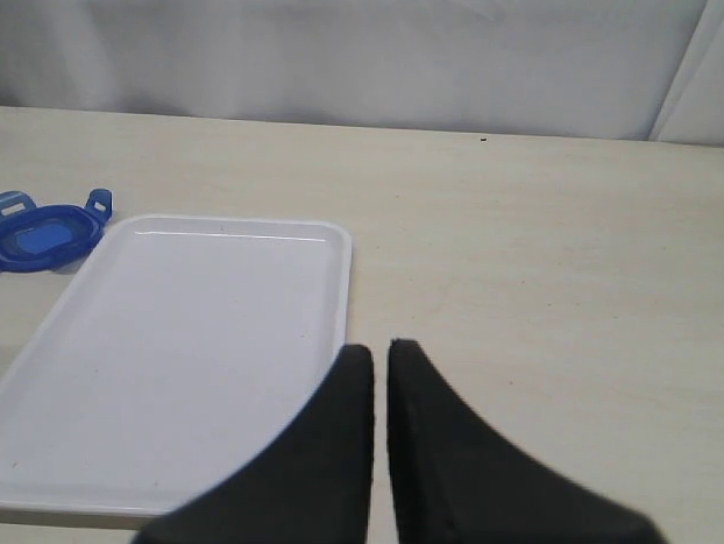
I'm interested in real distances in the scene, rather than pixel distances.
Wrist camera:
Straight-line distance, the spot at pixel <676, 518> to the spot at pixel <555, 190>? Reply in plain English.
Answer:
distance from the spot at pixel <676, 518> to the spot at pixel <555, 190> is roughly 372 millimetres
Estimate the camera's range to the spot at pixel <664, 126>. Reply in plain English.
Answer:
In camera coordinates, the spot at pixel <664, 126> has a depth of 701 millimetres.
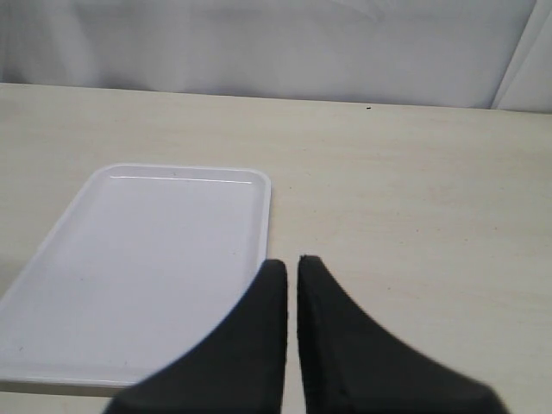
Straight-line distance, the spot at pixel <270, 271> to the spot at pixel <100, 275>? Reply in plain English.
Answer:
distance from the spot at pixel <270, 271> to the spot at pixel <100, 275> is roughly 326 millimetres
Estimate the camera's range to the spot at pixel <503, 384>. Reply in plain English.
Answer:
In camera coordinates, the spot at pixel <503, 384> has a depth of 318 millimetres.
